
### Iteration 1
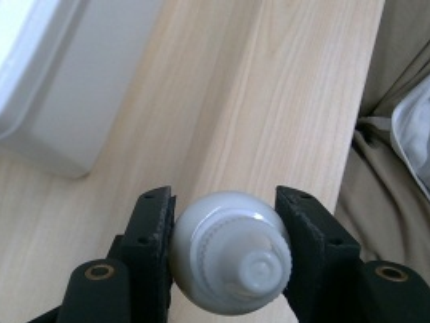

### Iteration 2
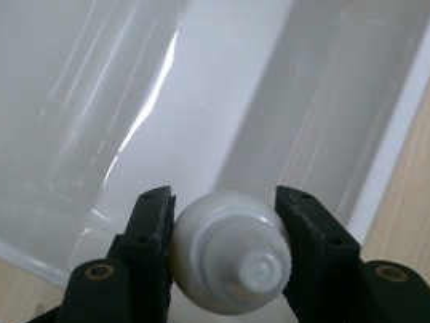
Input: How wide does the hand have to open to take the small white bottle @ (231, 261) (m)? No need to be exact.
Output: 0.03 m.
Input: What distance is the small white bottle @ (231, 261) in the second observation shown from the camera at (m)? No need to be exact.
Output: 0.08 m.
